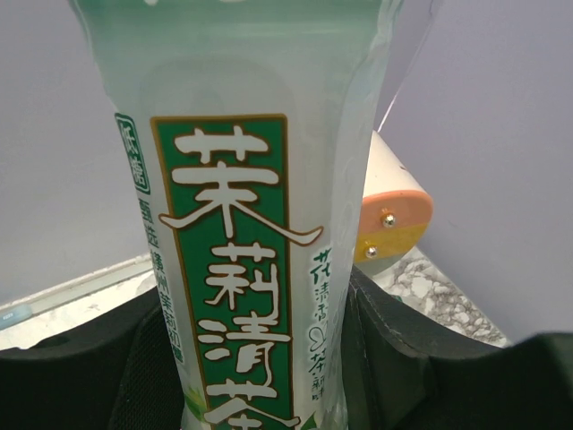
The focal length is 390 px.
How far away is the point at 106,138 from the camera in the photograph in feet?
1.589

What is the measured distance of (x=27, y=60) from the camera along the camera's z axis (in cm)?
37.4

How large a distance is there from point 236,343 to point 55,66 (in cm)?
42.3

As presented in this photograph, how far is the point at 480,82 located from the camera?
683mm

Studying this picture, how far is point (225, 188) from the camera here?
63 millimetres

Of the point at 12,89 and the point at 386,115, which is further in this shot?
the point at 386,115

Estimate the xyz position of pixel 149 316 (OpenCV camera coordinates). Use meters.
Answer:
(-0.032, 0.024, 0.090)

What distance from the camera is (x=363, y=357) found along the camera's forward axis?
0.097m

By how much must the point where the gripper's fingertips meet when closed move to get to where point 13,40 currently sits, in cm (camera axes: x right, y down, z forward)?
(-24.5, -18.1, 20.8)

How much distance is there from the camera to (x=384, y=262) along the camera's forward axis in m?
0.688

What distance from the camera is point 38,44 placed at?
1.214 ft

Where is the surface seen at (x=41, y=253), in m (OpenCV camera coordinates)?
(-0.351, 0.056, 0.551)

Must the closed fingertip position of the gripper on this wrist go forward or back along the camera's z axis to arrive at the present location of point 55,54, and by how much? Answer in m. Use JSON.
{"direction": "forward", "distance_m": 0.235}

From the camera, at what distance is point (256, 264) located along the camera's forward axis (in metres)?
0.071

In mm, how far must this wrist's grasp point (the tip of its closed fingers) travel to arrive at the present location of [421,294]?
691

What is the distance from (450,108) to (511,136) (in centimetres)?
12.5

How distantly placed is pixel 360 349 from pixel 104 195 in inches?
20.79

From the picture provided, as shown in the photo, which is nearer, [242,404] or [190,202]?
[190,202]

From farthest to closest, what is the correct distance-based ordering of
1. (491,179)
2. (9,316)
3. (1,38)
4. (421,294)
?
(421,294), (491,179), (9,316), (1,38)

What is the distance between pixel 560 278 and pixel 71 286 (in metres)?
0.829

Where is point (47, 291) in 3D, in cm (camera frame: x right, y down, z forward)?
(-37.6, 12.0, 60.3)

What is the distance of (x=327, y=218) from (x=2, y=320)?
0.667m

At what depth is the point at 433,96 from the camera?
760 millimetres

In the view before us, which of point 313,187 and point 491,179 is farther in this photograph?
point 491,179

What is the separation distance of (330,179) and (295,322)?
0.030 m

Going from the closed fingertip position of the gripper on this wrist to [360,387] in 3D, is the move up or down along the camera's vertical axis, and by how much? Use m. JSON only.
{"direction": "down", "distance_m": 0.025}

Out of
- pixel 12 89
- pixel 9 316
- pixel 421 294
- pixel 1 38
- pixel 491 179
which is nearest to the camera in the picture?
pixel 1 38
